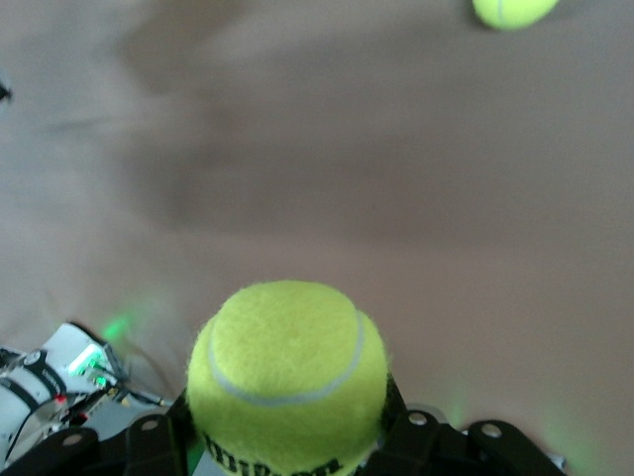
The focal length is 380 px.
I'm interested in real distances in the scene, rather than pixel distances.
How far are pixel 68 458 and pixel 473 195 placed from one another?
16.70 inches

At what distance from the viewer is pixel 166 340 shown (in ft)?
2.89

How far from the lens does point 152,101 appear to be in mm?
533

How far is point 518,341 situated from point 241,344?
1.646 feet

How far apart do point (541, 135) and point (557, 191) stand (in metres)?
0.06

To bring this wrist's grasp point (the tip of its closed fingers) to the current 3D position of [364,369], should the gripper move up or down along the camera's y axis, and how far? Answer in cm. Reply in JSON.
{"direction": "up", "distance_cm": 2.0}

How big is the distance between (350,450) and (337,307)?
4.3 cm

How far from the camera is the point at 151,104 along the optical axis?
0.54m

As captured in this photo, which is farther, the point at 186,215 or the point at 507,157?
the point at 186,215

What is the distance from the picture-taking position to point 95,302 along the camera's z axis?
36.12 inches

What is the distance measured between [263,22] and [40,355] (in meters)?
0.98

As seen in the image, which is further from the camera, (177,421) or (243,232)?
(243,232)

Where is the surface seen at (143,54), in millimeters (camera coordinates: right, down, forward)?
(-231, -243, 498)

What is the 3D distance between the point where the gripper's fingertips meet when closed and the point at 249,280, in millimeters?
502

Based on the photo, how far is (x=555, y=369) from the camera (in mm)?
512

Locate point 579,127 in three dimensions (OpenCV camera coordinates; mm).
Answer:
(246, -106, 359)

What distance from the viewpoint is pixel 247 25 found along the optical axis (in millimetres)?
429

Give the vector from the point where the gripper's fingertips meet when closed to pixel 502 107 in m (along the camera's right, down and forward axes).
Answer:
(0.192, -0.190, 0.211)

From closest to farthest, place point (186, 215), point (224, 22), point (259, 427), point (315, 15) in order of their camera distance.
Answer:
point (259, 427)
point (315, 15)
point (224, 22)
point (186, 215)

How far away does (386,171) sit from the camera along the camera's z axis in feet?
1.50

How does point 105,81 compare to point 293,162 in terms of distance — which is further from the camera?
point 105,81

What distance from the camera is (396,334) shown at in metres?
0.59

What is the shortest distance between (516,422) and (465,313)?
0.22 meters

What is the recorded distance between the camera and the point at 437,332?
558mm

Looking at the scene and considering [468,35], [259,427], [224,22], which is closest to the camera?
[259,427]

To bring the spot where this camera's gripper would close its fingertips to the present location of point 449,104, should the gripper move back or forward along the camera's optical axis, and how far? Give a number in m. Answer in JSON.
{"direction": "forward", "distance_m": 0.229}

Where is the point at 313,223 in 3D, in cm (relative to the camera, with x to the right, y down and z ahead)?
(-0.8, -2.2, 53.9)
